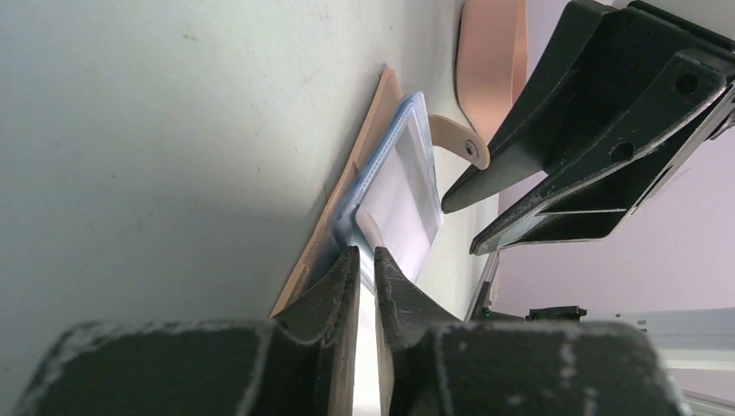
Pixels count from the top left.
- I want to know how far the spot at pixel [352, 73] is from the camera.
- around 143 millimeters
- Judge whether the spot at pixel [660, 343] lies more than 900 millimeters away from the camera.
- no
- How much farther from the viewer is the spot at pixel [407, 112] than the spot at pixel [312, 159]?
- around 33 millimeters
- What's nearer the camera in this picture, the spot at pixel [35, 103] or the spot at pixel [710, 69]?
- the spot at pixel [35, 103]
